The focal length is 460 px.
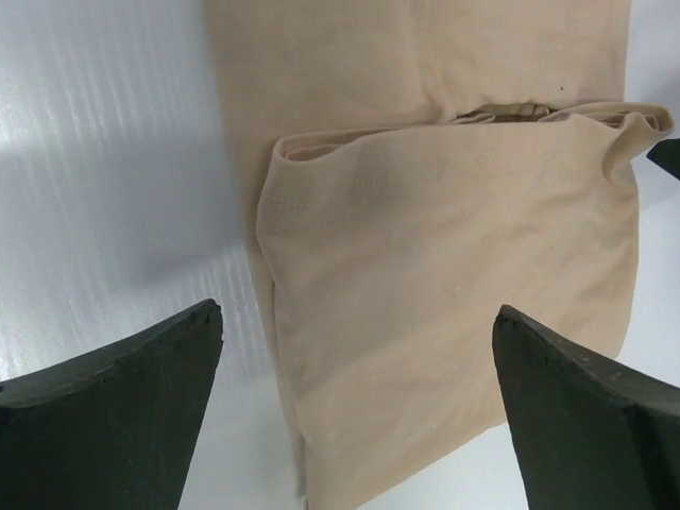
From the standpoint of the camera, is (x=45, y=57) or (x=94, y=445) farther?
(x=45, y=57)

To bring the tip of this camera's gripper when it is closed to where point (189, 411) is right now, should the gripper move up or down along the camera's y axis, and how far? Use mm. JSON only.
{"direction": "down", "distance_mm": 24}

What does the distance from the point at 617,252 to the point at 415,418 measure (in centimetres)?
17.3

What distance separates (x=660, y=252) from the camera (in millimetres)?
360

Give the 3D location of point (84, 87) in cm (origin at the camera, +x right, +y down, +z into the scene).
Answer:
(-7.9, -5.2, 14.9)

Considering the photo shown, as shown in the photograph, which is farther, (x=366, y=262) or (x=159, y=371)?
(x=366, y=262)

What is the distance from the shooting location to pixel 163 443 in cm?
11.1

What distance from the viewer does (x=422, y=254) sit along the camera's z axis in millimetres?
217

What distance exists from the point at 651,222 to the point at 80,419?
39.1 cm

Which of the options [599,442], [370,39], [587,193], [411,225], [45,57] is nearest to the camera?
[599,442]

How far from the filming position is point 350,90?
191mm

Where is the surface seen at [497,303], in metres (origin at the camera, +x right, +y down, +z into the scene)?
(0.089, 0.027, 0.253)

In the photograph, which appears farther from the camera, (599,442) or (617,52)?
(617,52)

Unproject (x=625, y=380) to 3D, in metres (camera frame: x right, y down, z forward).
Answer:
(0.053, 0.024, 0.081)

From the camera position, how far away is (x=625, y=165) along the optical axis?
266 millimetres

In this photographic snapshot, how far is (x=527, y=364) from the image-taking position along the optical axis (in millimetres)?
112

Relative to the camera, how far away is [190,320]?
0.127 m

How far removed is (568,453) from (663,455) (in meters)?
0.032

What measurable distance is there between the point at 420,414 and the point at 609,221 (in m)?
0.170

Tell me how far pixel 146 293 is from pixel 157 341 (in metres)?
0.072

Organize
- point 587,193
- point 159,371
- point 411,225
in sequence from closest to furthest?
point 159,371
point 411,225
point 587,193

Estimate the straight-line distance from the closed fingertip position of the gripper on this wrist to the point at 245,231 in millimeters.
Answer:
63

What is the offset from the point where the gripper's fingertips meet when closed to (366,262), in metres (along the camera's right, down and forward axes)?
(0.006, -0.015, 0.055)

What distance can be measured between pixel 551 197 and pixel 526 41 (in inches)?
3.31

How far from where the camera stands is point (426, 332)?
0.770 ft

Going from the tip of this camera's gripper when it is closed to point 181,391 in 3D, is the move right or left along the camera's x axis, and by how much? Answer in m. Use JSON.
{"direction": "left", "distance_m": 0.046}

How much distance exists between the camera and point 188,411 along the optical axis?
0.125 metres
